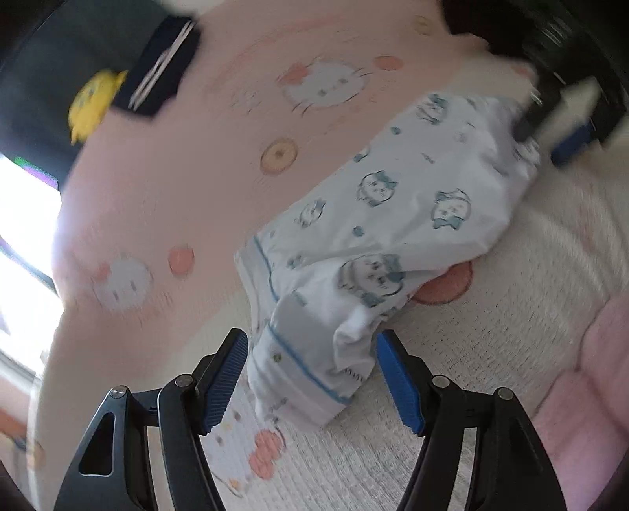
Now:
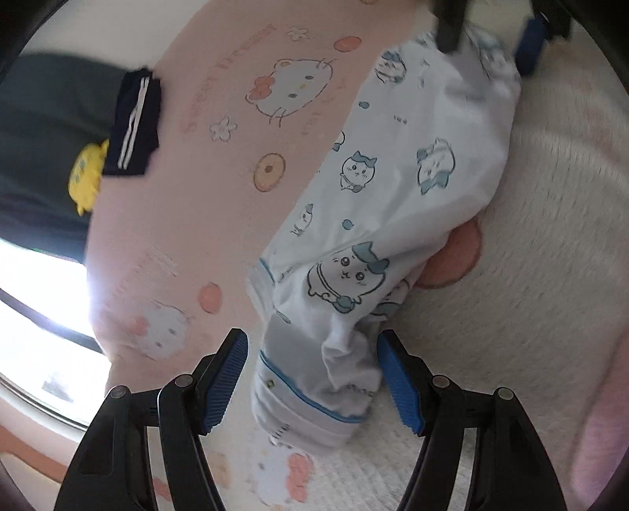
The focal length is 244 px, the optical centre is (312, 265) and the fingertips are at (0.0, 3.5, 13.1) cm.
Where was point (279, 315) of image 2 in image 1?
[297, 296]
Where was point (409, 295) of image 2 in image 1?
[406, 305]
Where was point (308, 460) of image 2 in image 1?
[278, 437]
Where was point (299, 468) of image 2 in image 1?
[267, 445]
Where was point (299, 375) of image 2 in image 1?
[307, 353]
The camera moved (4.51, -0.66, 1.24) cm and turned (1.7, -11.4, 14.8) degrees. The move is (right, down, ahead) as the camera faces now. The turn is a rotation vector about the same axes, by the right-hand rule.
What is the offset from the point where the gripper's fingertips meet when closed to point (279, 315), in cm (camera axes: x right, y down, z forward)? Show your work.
Match in image 1: (297, 296)
Lens distortion: small
With the camera's turn undone = (297, 296) rotated by (-1.7, 11.4, -14.8) degrees = (355, 300)
Parallax in x = 355 − 279 = 76 px
Pixels from centre = 355 − 312 = 43 px
Depth = (focal length × move right − pixels from centre × move ahead) / parallax = (244 × 4.51 − 43 × 1.24) / 76 = (1100.44 − 53.32) / 76 = 1047.12 / 76 = 13.8 cm
Right of the camera = (x − centre x) × depth / focal length = (279 − 312) × 13.8 / 244 = -1.9 cm
Down from the camera = (y − centre y) × depth / focal length = (315 − 265) × 13.8 / 244 = 2.8 cm
From the fingertips = (right, down, depth) − fingertips = (-1.9, 2.8, 13.8) − (0.0, 3.5, 13.1) = (-1.9, -0.7, 0.7) cm
Between the fingers? maybe
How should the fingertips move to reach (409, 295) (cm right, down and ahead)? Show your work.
Match in image 1: (406, 305)
Lens distortion: small
With the camera's turn undone = (406, 305) rotated by (-1.7, 11.4, -14.8) degrees = (477, 282)
Parallax in x = 477 − 409 = 68 px
Pixels from centre = 477 − 312 = 165 px
Depth = (focal length × move right − pixels from centre × move ahead) / parallax = (244 × 4.51 − 165 × 1.24) / 68 = (1100.44 − 204.6) / 68 = 895.84 / 68 = 13.2 cm
Right of the camera ≈ 5.6 cm
Down from the camera ≈ 1.7 cm
From the fingertips = (right, down, depth) − fingertips = (5.6, 1.7, 13.2) − (0.0, 3.5, 13.1) = (5.6, -1.8, 0.1) cm
Between the fingers? no
